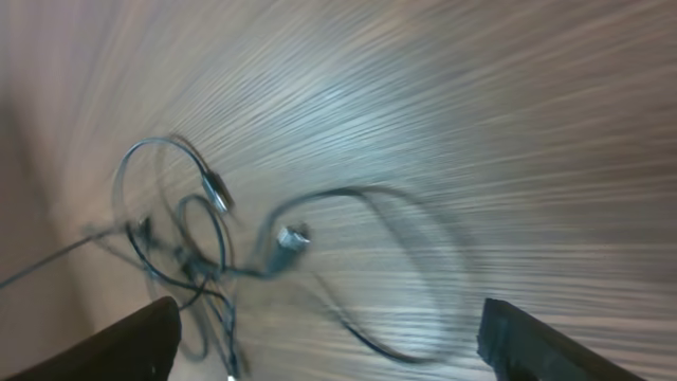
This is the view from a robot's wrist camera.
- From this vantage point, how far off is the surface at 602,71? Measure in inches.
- 3.9 in
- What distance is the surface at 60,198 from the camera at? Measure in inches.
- 24.0 in
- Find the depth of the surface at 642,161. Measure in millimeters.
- 99 mm
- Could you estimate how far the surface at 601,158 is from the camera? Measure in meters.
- 0.104 m
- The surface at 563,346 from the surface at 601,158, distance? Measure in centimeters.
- 6.7 cm
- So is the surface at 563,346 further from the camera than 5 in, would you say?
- No
